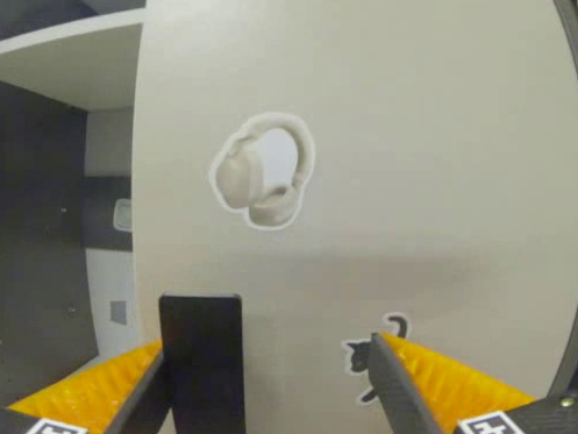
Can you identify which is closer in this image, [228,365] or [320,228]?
[228,365]

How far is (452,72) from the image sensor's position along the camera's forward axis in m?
0.16

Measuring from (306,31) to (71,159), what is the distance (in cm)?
39.8

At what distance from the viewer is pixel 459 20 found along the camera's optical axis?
0.16 m

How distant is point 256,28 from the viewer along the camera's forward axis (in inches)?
6.08

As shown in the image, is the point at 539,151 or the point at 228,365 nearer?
the point at 228,365

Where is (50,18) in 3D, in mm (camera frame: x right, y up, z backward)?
(-283, 264, -317)

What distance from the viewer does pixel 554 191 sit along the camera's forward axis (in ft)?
0.54

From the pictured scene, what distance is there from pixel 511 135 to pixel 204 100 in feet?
0.50

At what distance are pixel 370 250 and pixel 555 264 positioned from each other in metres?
0.11

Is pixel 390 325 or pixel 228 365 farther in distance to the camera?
pixel 390 325

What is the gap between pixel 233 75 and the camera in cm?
15.6

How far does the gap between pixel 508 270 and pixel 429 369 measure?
84 mm

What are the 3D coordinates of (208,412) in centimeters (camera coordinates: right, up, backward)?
(-3.0, -9.0, -12.9)

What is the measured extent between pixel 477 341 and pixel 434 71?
0.16 m

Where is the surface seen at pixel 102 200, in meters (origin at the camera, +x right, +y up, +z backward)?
(-0.247, 0.021, -0.453)

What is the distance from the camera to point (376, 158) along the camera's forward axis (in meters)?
0.16

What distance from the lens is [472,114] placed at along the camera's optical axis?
6.32 inches

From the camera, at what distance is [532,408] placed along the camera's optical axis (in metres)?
0.07

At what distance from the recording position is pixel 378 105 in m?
0.16

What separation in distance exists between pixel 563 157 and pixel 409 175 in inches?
3.86
